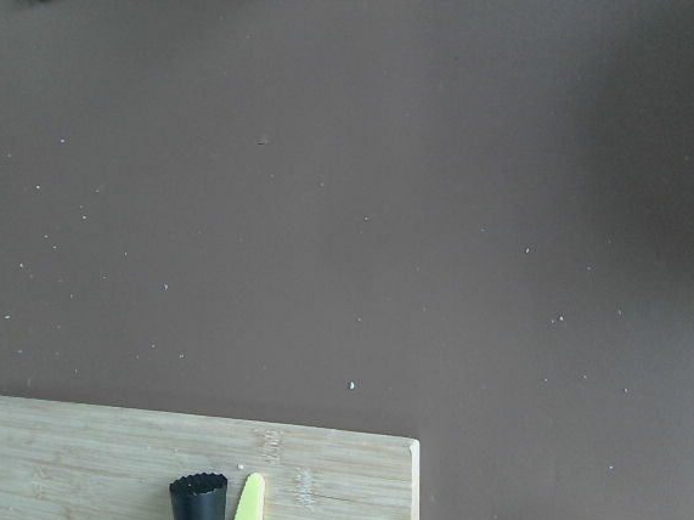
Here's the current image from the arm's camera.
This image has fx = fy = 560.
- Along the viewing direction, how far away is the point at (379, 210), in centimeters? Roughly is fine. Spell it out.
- thirty-three centimetres
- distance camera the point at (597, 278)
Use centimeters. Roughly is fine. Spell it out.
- twenty-nine centimetres
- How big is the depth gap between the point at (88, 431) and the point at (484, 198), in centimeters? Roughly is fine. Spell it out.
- seven centimetres
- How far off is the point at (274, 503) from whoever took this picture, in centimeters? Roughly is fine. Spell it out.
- thirty-three centimetres
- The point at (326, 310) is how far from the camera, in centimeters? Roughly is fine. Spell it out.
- thirty-four centimetres
